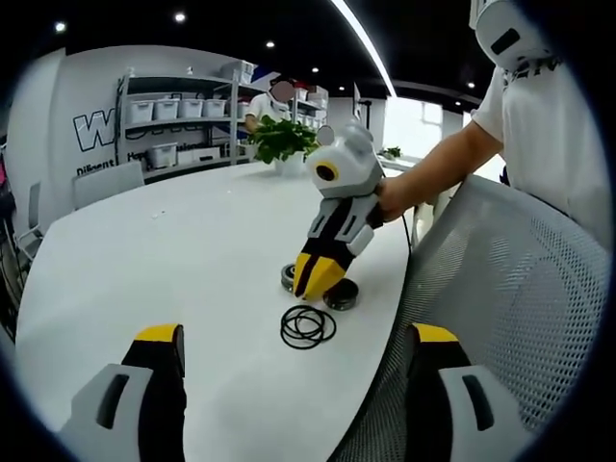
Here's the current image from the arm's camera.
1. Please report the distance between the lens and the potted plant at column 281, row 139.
2.7 ft
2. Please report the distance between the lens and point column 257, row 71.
8.6 ft
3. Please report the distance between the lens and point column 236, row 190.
2.3 ft
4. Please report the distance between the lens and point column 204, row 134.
7.8 ft
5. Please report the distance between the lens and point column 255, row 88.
7.3 ft
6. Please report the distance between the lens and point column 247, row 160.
8.4 ft
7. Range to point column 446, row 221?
0.9 ft
